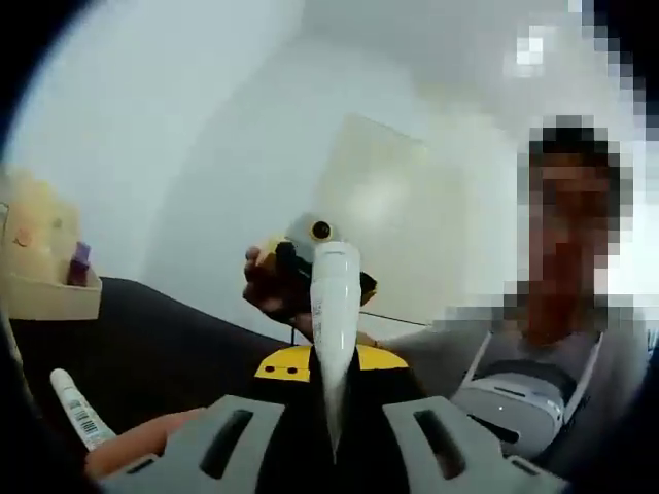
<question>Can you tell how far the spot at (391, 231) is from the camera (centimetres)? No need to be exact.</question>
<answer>Roughly 70 cm</answer>
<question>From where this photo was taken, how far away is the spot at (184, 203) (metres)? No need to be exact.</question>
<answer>Roughly 0.60 m</answer>
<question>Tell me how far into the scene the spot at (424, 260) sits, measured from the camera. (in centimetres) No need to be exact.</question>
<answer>Roughly 71 cm</answer>
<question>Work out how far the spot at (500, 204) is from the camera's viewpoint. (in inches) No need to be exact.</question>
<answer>Roughly 33 in</answer>
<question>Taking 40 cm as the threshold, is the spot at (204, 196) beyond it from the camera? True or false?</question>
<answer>True</answer>
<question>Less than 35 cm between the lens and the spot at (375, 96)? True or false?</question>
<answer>False</answer>
